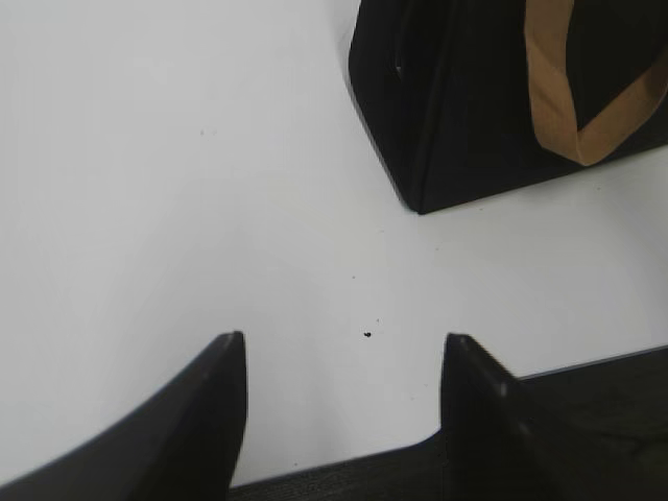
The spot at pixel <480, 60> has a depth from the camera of 271mm.
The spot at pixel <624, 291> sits 344mm from the camera.
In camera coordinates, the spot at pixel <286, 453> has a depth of 297mm.
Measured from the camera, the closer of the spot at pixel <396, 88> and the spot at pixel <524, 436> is the spot at pixel <524, 436>.
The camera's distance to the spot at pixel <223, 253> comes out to 356mm.
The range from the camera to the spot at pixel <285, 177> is 388mm.
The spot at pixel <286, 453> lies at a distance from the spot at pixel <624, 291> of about 242mm.
